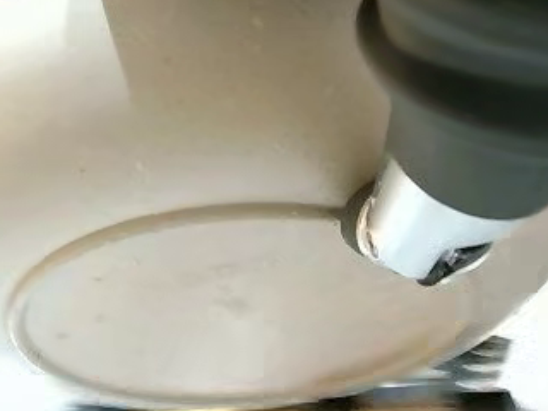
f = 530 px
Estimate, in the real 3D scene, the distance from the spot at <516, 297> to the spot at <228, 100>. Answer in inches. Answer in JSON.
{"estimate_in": 4.7}
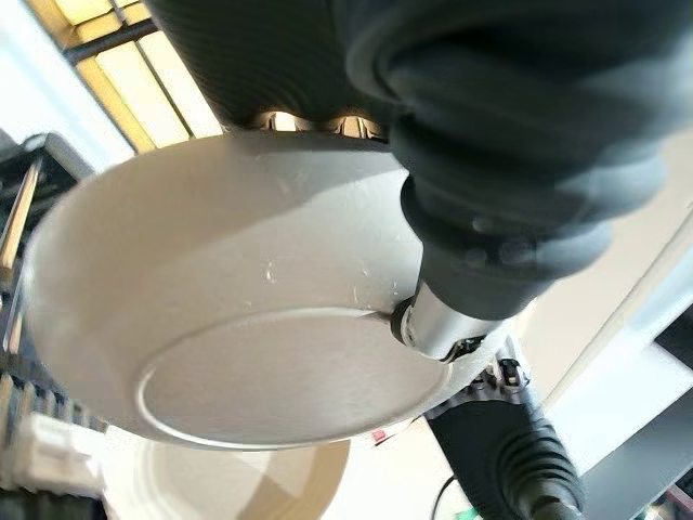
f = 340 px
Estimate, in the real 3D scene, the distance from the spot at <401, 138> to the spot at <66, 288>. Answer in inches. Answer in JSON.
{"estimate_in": 4.2}
